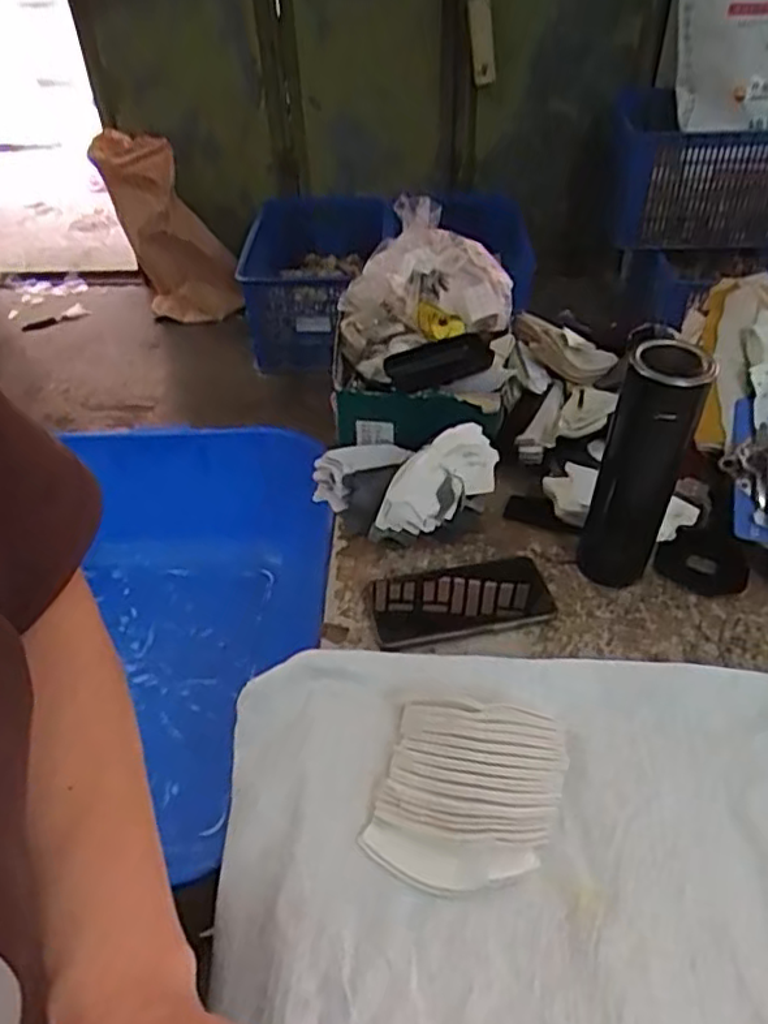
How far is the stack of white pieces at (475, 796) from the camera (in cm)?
52.4
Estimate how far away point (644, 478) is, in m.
0.60
